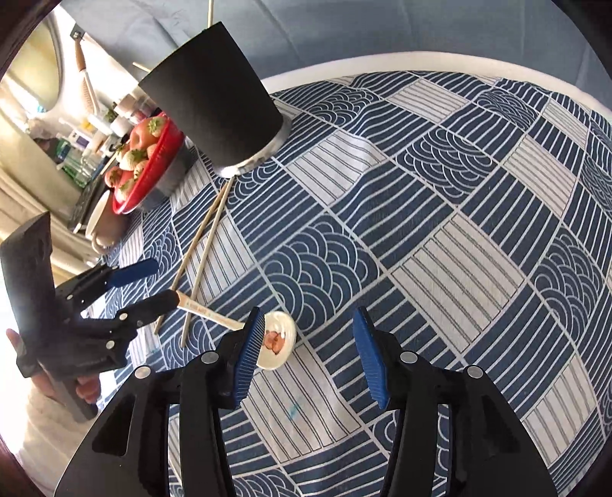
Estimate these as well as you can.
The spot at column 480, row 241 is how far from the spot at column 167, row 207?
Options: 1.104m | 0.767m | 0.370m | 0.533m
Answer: 0.370m
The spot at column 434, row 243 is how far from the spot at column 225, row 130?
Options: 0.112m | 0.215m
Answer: 0.215m
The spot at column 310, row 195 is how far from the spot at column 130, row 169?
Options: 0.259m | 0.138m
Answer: 0.259m
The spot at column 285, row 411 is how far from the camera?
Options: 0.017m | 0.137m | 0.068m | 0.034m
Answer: 0.137m
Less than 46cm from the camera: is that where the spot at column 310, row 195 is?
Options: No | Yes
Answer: Yes
